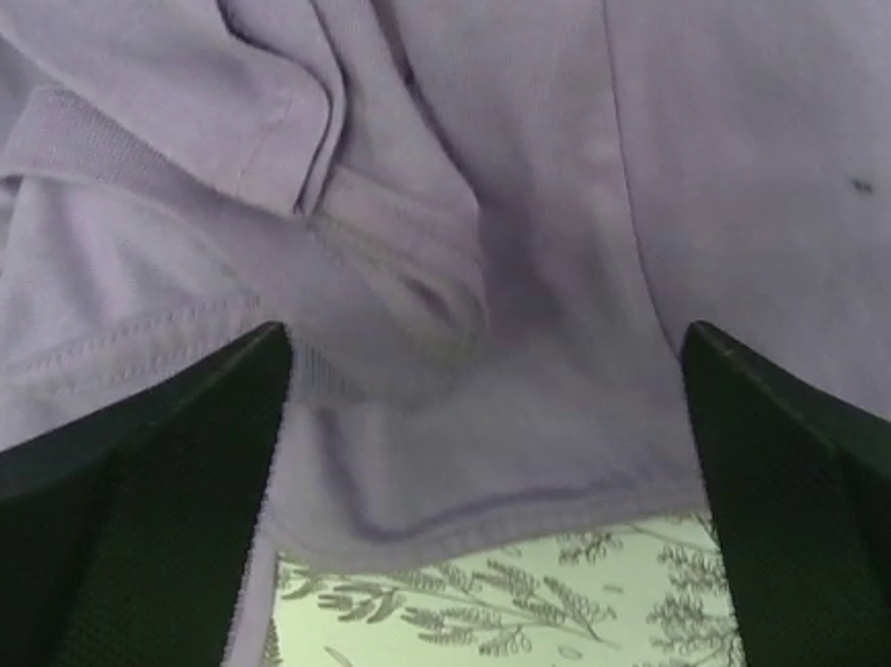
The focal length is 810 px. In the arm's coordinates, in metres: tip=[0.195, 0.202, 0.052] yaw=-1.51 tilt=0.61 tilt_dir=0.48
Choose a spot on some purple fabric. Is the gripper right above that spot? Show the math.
Purple fabric: at (475, 60)
Going straight down, the gripper lands at: (489, 333)
Offset right in the picture ≈ -0.006 m
Offset up in the picture ≈ 0.049 m
Picture right, in the arm's axes = (cos(yaw), sin(yaw)) = (cos(-1.51), sin(-1.51)) = (0.061, -0.998)
Picture up, in the arm's axes = (-sin(yaw), cos(yaw)) = (0.998, 0.061)
Move = offset right × picture right + offset up × picture up = -0.006 × (0.061, -0.998) + 0.049 × (0.998, 0.061) = (0.049, 0.009) m
Target = tip + move = (0.195, 0.202) + (0.049, 0.009) = (0.244, 0.211) m
Distance to move = √(0.049² + 0.009²) = 0.050 m
Lined up (within 0.02 m)? 0.050 ≥ 0.02, so no
